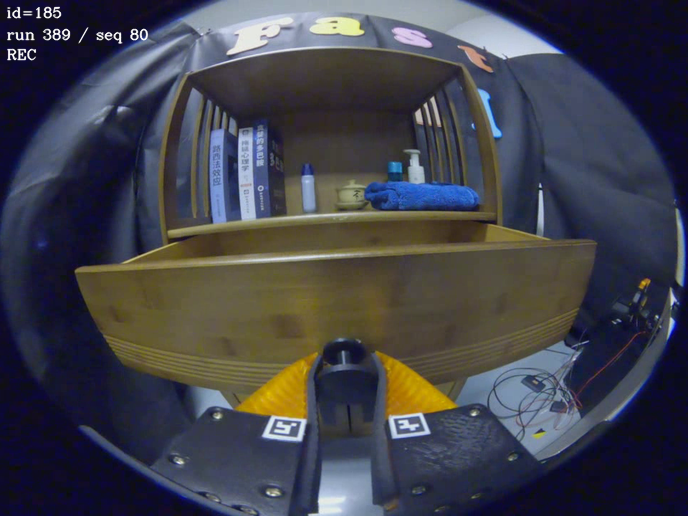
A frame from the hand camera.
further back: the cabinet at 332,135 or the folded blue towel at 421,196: the cabinet
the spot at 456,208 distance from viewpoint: 36.2 centimeters
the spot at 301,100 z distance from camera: 47.8 centimeters
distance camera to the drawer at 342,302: 13.8 centimeters
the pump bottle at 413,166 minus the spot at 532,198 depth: -19.2 centimeters
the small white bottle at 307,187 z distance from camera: 53.6 centimeters
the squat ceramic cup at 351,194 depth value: 54.1 centimeters
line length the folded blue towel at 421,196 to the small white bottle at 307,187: 29.4 centimeters
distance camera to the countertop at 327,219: 31.2 centimeters
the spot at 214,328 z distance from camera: 14.0 centimeters
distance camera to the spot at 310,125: 58.5 centimeters
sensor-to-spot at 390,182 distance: 39.3 centimeters
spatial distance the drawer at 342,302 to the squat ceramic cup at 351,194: 45.2 centimeters
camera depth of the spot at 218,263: 12.8 centimeters
